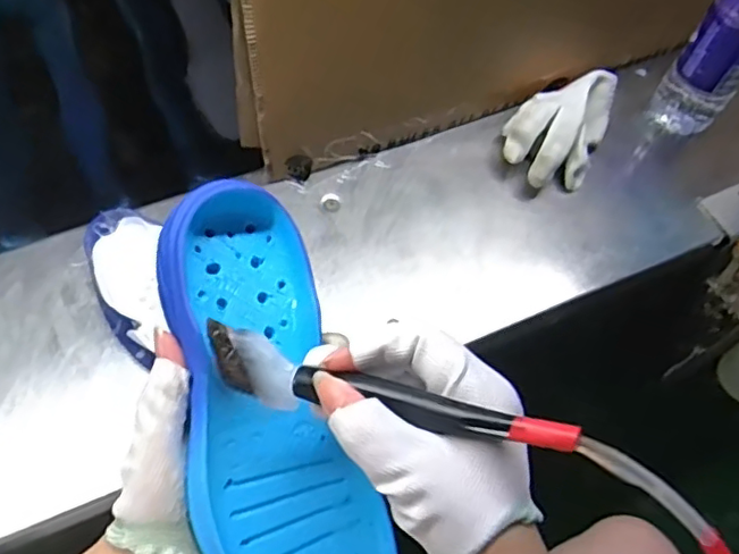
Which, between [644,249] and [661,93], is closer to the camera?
[644,249]

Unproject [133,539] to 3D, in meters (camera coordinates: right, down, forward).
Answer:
(-0.109, 0.121, 0.299)

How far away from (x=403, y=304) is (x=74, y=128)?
42.6cm

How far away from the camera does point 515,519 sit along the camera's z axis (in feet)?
0.872

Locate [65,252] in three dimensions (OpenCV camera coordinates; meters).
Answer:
(-0.264, -0.021, 0.559)

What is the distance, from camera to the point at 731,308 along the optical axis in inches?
25.54

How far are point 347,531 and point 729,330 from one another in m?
0.499

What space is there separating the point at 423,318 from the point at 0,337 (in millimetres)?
347

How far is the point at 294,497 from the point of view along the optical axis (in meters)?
0.329

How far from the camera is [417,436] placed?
10.47 inches

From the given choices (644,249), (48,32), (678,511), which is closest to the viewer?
(678,511)

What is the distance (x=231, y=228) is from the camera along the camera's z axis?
345mm

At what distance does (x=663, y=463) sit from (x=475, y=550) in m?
1.352

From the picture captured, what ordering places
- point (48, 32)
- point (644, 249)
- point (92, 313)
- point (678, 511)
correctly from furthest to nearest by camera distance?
1. point (48, 32)
2. point (644, 249)
3. point (92, 313)
4. point (678, 511)

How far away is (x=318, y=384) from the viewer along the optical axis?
0.282m

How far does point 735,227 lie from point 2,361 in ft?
2.113

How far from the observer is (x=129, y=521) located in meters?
0.300

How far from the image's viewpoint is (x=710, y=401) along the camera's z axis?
1.388 meters

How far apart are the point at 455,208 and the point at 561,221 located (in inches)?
3.87

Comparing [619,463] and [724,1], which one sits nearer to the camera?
[619,463]

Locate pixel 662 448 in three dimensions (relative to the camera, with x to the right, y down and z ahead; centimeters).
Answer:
(62.8, 37.0, 144.7)

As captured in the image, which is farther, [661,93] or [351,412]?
[661,93]

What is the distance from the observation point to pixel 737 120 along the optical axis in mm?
747
